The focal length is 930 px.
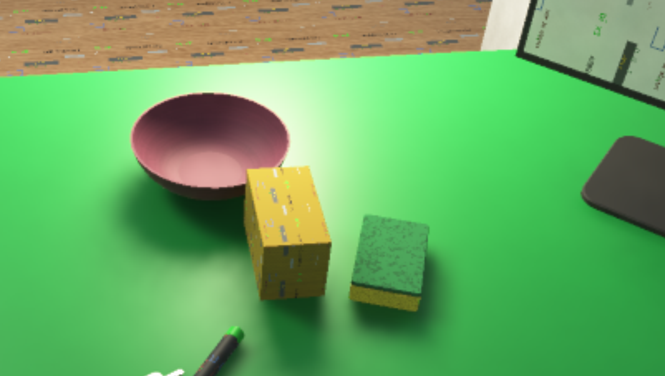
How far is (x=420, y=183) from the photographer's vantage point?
1.168 meters

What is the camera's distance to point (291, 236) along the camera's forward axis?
3.117ft

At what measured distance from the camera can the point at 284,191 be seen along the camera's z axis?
39.55 inches

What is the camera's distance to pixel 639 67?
112.7 centimetres

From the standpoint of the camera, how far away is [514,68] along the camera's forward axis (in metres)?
1.397

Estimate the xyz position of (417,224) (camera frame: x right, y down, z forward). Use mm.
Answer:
(95, 42, 1062)

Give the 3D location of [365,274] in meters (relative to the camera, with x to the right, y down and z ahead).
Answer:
(0.035, 0.092, 0.990)

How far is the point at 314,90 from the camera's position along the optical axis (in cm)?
130.6

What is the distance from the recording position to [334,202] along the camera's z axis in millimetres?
1122

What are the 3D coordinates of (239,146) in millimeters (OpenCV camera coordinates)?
(-118, -52, 1175)

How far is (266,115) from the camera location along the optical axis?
1.165m

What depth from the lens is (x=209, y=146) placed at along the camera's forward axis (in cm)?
117.5
